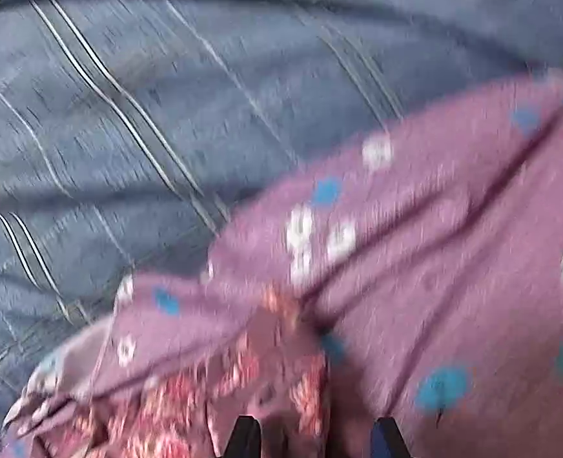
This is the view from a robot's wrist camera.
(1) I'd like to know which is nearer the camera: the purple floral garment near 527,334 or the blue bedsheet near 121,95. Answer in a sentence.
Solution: Comparing how far the purple floral garment near 527,334 and the blue bedsheet near 121,95 are from the camera, the nearer is the purple floral garment.
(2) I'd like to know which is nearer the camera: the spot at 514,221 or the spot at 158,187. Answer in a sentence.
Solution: Comparing how far the spot at 514,221 and the spot at 158,187 are from the camera, the nearer is the spot at 514,221.
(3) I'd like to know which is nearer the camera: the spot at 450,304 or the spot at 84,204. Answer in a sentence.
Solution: Comparing how far the spot at 450,304 and the spot at 84,204 are from the camera, the nearer is the spot at 450,304.
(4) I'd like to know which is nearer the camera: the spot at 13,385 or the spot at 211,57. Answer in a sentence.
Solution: Comparing how far the spot at 13,385 and the spot at 211,57 are from the camera, the nearer is the spot at 211,57.
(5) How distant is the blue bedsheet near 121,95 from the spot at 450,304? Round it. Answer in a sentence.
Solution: The distance separating the spot at 450,304 and the blue bedsheet near 121,95 is roughly 28 cm.
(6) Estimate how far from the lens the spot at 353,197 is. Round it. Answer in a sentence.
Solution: The spot at 353,197 has a depth from the camera of 23 cm.
